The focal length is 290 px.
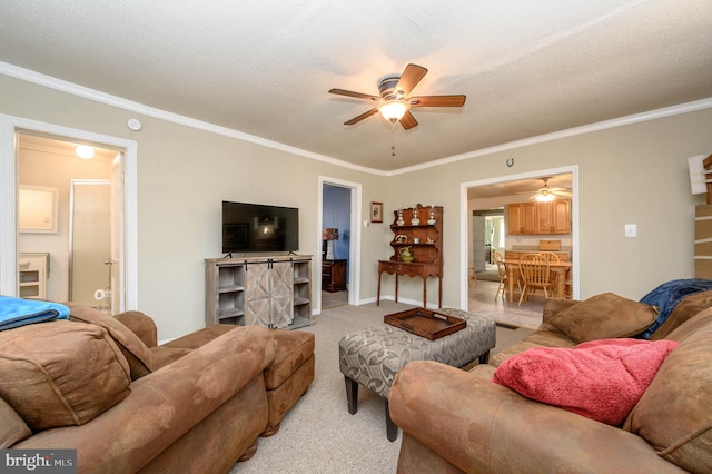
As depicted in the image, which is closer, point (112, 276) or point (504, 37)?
point (504, 37)

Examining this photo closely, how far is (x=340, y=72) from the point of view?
2.19 meters

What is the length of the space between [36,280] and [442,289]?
547 cm

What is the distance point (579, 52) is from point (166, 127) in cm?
364

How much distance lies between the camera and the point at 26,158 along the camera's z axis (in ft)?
11.9

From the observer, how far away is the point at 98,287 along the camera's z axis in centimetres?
390

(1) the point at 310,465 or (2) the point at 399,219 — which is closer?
(1) the point at 310,465

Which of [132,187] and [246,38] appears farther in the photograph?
[132,187]

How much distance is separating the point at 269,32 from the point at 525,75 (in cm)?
190

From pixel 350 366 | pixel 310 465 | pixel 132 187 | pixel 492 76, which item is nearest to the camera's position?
pixel 310 465

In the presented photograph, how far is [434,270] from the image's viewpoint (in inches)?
174

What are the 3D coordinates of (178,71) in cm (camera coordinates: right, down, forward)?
(-137, -127, 221)

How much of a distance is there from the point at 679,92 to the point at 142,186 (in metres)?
4.96

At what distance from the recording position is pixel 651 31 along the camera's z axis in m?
1.76

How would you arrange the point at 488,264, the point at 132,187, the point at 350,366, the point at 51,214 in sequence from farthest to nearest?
the point at 488,264, the point at 51,214, the point at 132,187, the point at 350,366

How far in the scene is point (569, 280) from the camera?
5.11 metres

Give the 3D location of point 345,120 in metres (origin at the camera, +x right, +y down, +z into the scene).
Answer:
(-0.11, -1.26, 3.11)

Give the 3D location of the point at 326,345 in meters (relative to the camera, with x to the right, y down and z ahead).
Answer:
(-0.31, 1.16, 3.05)

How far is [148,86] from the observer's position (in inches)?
95.6

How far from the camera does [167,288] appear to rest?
2973 millimetres

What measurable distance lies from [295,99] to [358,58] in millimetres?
852

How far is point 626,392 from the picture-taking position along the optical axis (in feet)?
2.56

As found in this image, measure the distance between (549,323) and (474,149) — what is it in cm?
266
